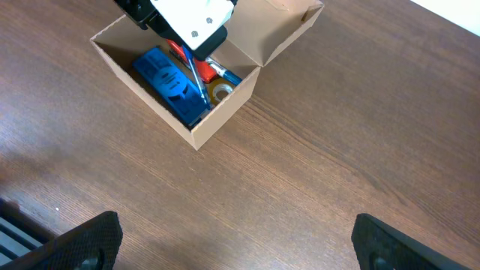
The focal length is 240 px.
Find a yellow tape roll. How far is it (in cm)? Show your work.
Location: (220, 87)
Edge pixels: (210, 97), (227, 81)
Size in pixels = √((227 − 210)² + (97 − 81)²) = 23 px
Actual size ≈ 4.0 cm
Distance from the camera = focal length × actual size / size in pixels = 240 × 4.0 / 23 = 41.7 cm
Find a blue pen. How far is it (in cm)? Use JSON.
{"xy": [202, 88], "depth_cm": 39.2}
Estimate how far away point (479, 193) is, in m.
0.423
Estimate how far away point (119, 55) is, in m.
0.375
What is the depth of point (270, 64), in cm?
45.4
